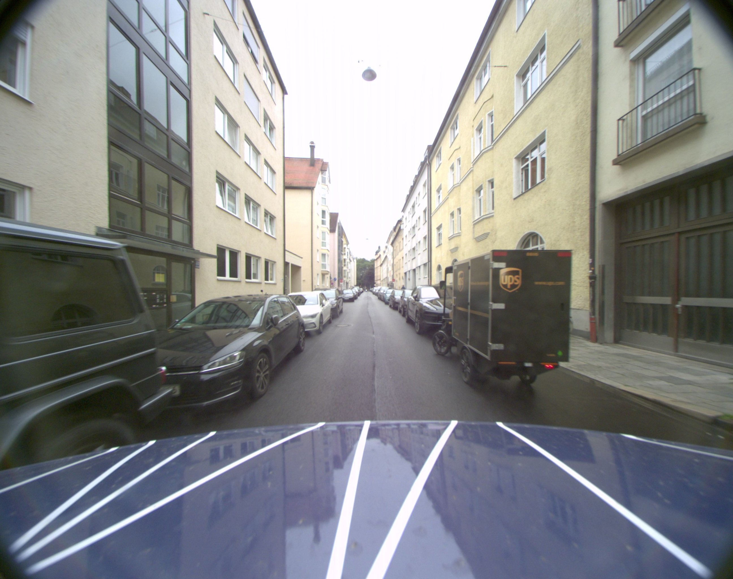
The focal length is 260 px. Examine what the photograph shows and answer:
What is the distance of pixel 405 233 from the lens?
39.6 meters

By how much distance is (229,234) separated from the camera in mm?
10472

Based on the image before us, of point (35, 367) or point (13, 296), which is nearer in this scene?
point (35, 367)

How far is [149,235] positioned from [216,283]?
2.44 meters

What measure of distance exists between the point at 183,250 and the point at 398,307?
11.6 m

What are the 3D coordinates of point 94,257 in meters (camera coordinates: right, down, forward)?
(-5.61, -0.72, 5.28)

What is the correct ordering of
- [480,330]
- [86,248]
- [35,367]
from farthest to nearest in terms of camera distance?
[86,248], [480,330], [35,367]

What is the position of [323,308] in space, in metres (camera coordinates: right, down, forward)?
(-1.65, 0.58, 9.57)

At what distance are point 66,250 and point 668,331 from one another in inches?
474

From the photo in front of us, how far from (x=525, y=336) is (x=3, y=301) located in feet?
41.9

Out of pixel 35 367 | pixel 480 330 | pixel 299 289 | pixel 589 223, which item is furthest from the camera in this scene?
pixel 299 289

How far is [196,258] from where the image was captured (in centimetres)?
753

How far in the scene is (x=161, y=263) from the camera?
7862 millimetres

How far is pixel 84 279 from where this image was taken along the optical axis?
70.4 inches

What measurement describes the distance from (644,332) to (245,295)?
44.0 ft

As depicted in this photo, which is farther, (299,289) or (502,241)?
(299,289)

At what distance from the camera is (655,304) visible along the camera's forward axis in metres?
5.65

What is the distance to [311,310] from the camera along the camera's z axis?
8970mm

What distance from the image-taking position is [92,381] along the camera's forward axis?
1.72m

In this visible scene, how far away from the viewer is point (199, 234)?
866cm

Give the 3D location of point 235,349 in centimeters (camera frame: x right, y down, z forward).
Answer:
(-183, 78, 355)

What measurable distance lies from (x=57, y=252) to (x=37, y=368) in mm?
5138
